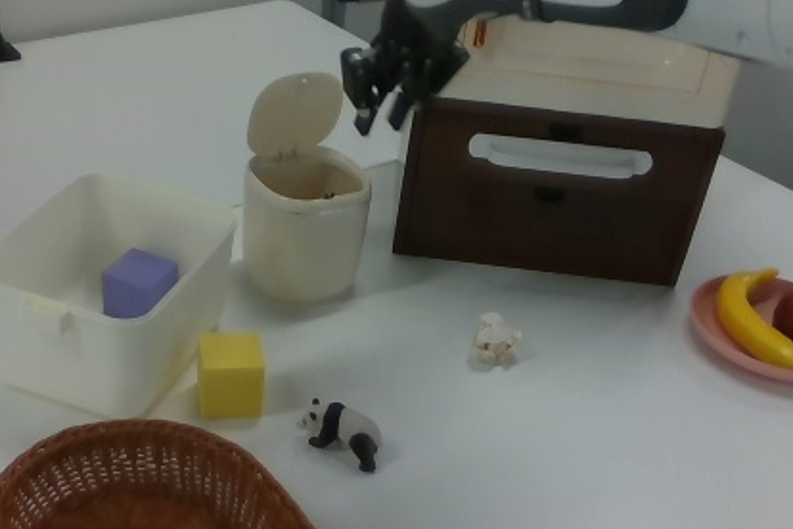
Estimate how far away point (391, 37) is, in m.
1.062
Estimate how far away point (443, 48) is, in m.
1.063
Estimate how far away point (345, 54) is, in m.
1.083
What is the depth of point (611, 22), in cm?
76.3
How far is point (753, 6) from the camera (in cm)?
71.0
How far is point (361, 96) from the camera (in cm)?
110.7
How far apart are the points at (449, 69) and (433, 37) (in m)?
0.094
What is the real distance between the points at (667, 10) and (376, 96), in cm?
41.4
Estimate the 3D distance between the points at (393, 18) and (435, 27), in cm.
4.1
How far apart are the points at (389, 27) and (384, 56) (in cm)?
2.9
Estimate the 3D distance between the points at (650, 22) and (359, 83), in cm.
38.3
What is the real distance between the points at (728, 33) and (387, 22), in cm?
38.8
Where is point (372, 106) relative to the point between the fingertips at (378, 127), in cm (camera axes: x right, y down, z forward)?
-0.8, -1.3, -5.1
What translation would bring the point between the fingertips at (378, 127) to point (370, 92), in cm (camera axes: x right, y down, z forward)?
-1.0, -2.6, -5.0
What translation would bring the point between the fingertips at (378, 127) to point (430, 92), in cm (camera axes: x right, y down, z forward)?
5.0, -3.1, -2.3
